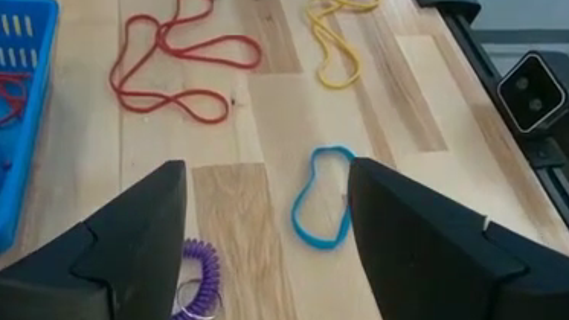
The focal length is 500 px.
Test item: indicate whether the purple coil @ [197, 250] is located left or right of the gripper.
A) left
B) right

A

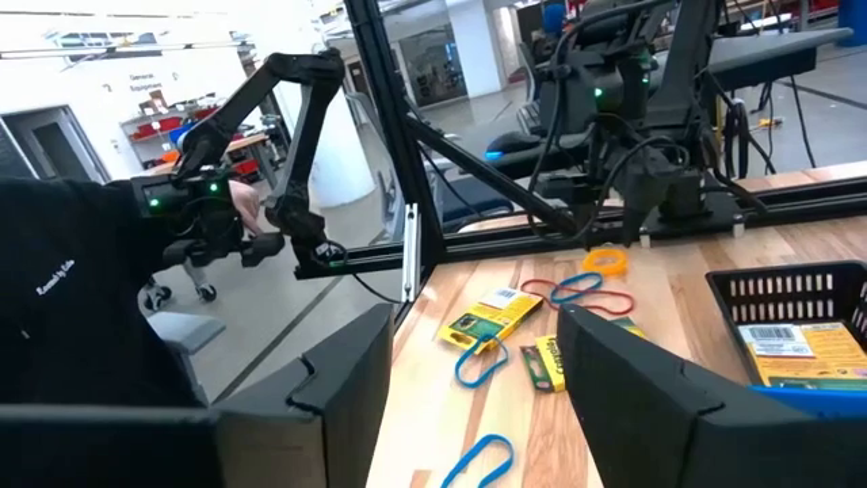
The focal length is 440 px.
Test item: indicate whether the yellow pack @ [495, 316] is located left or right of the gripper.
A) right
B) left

A

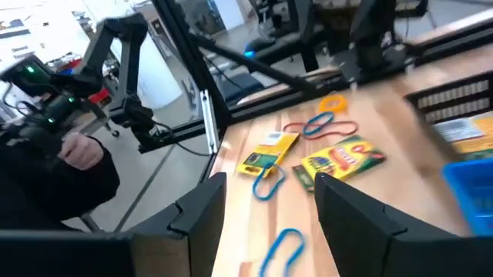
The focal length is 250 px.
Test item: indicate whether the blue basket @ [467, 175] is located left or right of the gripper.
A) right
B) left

A

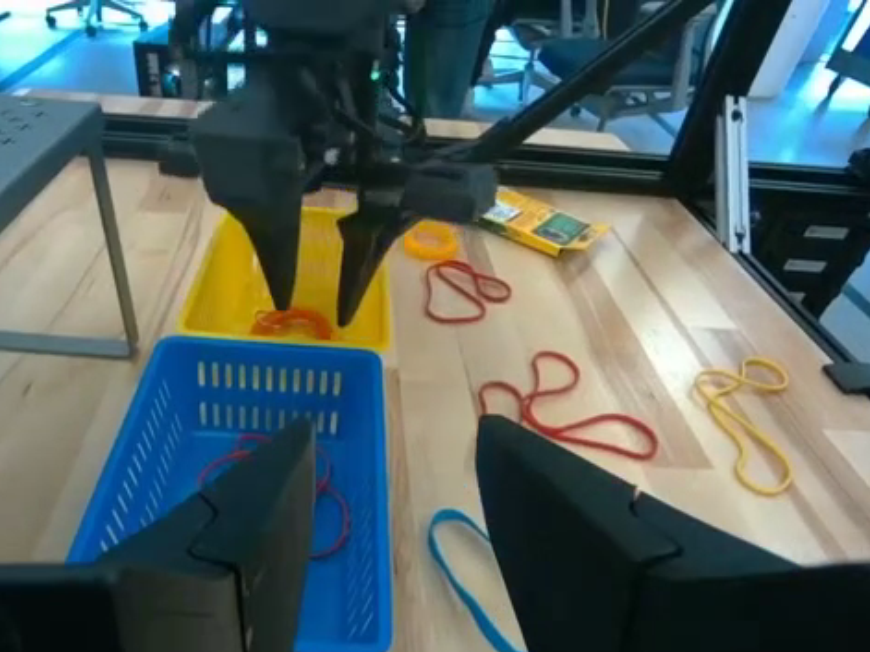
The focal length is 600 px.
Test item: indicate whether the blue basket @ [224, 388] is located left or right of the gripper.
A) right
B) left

B

